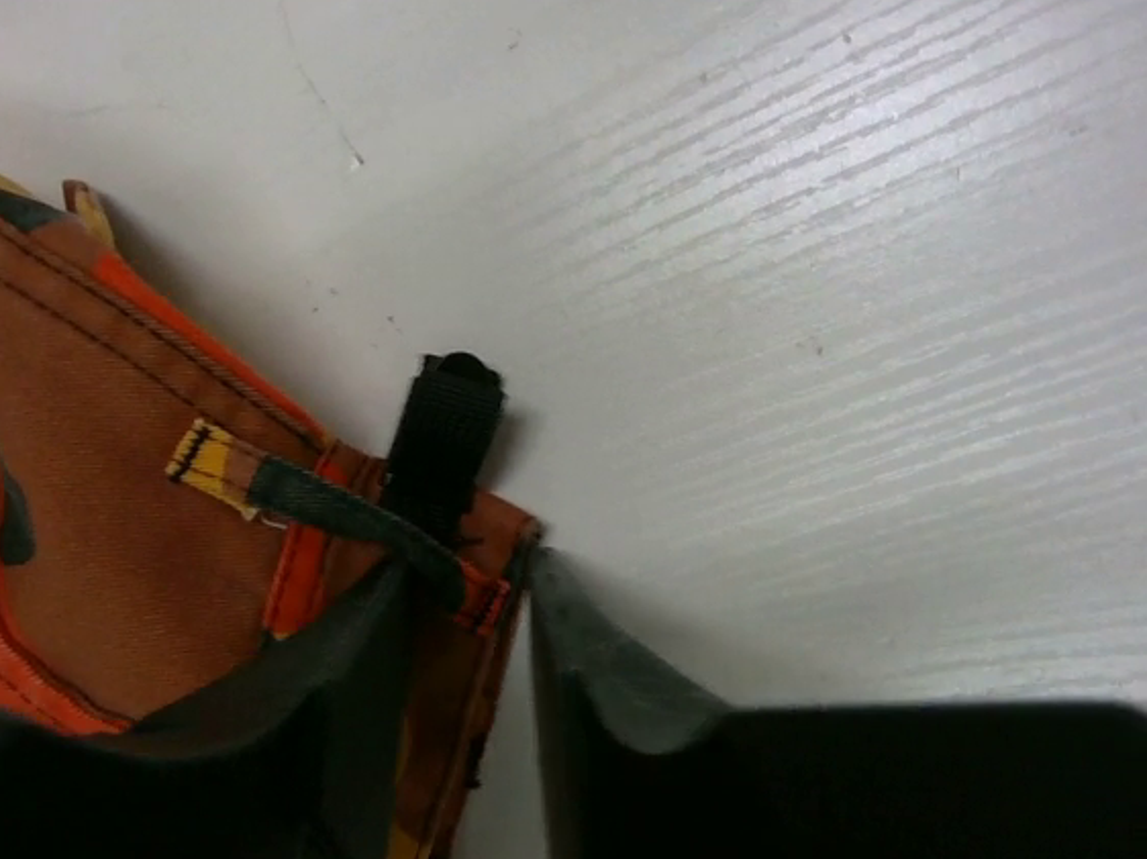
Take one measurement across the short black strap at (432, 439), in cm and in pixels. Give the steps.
Real size ≈ 1.5 cm
Edges: (399, 428), (484, 458)
Apparent size = √((484 - 399)² + (458 - 428)²) = 90 px
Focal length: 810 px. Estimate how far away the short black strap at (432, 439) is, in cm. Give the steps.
Distance from the camera = focal length × real size / apparent size = 810 × 1.5 / 90 = 13.5 cm
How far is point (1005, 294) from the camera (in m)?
0.123
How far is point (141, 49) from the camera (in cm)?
18.4
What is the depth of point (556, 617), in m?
0.107
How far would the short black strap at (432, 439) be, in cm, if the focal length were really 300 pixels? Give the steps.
Distance from the camera = focal length × real size / apparent size = 300 × 1.5 / 90 = 5.0 cm
